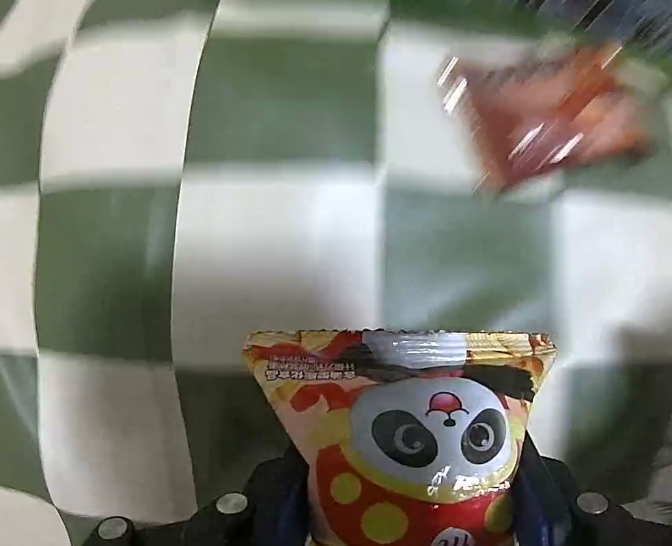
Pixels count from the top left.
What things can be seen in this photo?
A panda packet, a blurry reddish packet, a checkered cloth, gripper fingers
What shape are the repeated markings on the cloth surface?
Squares
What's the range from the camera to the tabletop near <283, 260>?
14.7 centimeters
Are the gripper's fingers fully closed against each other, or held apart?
Held apart, around a packet
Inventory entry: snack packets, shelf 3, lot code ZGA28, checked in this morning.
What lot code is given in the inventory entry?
The lot code is ZGA28.
